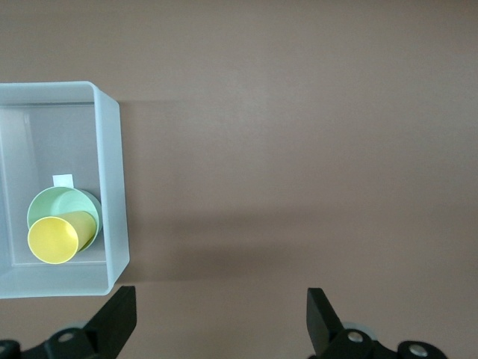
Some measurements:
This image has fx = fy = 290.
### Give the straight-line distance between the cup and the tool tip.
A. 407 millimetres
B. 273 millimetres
A

